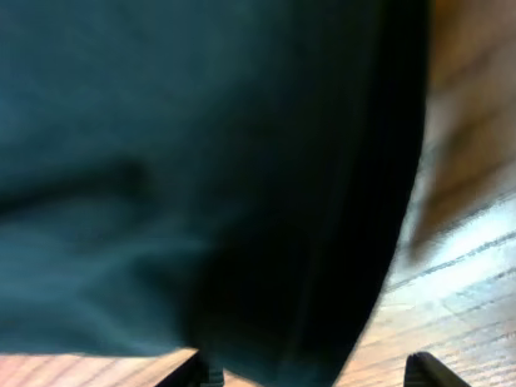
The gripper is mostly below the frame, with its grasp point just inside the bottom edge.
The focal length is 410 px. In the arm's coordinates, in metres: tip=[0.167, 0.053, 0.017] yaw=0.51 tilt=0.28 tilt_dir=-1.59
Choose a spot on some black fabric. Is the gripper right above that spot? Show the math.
Black fabric: pixel (169, 142)
Spot straight below the gripper: (323, 300)
Error right in the picture ≈ -0.036 m
Error up in the picture ≈ 0.043 m
Picture right, in the arm's axes = (cos(yaw), sin(yaw)) = (cos(0.51), sin(0.51)) = (0.873, 0.488)
Picture up, in the arm's axes = (-sin(yaw), cos(yaw)) = (-0.488, 0.873)
Move = error right · picture right + error up · picture up = -0.036 · (0.873, 0.488) + 0.043 · (-0.488, 0.873) = (-0.052, 0.020) m
Goal = tip + move = (0.167, 0.053) + (-0.052, 0.020) = (0.115, 0.073) m
Distance to move = √((-0.052)² + 0.020²) = 0.056 m
Lined up (within 0.02 m)? 0.056 ≥ 0.02, so no
